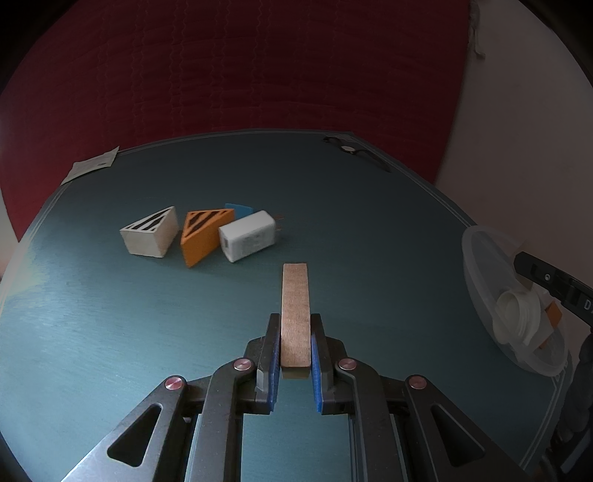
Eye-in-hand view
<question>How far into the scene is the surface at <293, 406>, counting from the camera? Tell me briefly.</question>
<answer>Maybe 11.7 centimeters.</answer>
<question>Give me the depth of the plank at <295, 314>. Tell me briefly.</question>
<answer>The camera is 11.0 centimeters from the plank at <295, 314>.</answer>
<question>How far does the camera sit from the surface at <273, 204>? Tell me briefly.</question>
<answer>Estimated at 26.1 centimeters.</answer>
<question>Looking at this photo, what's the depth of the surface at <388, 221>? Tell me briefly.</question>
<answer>Roughly 27.0 centimeters.</answer>
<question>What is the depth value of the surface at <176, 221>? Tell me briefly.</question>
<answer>Its depth is about 20.1 centimeters.</answer>
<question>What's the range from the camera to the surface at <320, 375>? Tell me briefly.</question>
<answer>Depth: 7.5 centimeters.</answer>
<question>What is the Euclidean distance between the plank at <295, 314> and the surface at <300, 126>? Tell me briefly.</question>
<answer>Looks like 58.5 centimeters.</answer>
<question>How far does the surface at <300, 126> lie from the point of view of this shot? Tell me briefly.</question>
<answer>Depth: 54.7 centimeters.</answer>
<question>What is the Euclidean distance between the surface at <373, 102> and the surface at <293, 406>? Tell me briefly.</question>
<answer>Looks like 74.1 centimeters.</answer>
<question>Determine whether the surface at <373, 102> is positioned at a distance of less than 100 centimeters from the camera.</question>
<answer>Yes.</answer>
